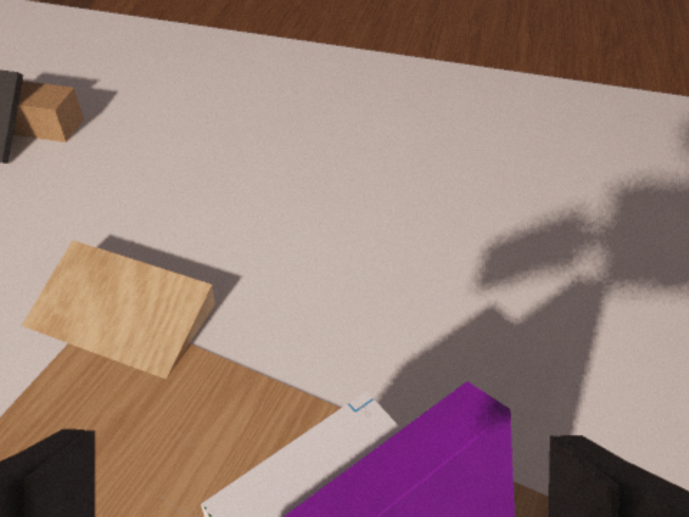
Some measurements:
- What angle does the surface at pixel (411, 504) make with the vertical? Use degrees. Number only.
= 18
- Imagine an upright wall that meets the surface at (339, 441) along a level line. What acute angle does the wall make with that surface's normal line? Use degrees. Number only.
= 0
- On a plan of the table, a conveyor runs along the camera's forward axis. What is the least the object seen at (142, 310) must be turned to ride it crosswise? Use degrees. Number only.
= 20
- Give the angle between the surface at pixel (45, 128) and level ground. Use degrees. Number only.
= 90
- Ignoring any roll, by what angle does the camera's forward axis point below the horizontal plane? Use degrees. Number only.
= 47
